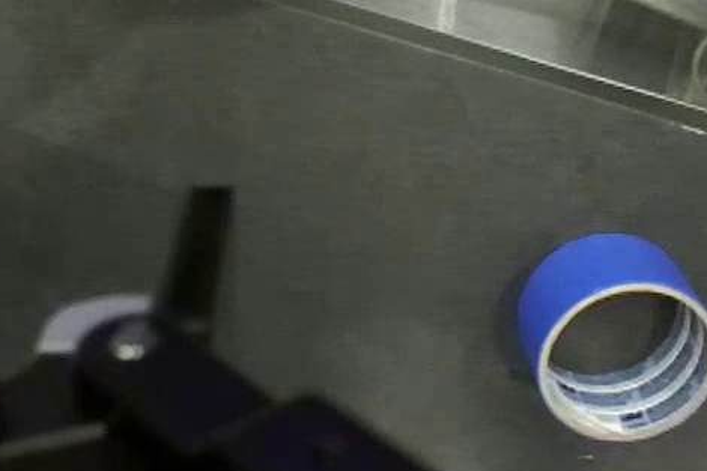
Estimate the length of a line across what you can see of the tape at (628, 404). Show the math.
Physical span ~ 10.1 cm
Opposite edges: (570, 243), (663, 430)
Span in the image = sqrt((663 - 570)**2 + (430 - 243)**2) = 209 px
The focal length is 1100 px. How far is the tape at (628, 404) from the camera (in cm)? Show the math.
Depth = focal length * physical span / span in the image = 1100 * 10.1 / 209 = 53.2 cm
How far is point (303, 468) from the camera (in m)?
0.088
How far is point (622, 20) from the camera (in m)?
0.608
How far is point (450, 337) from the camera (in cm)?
54.7
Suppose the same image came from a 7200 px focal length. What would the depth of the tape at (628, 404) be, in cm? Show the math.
Depth = focal length * physical span / span in the image = 7200 * 10.1 / 209 = 347.9 cm
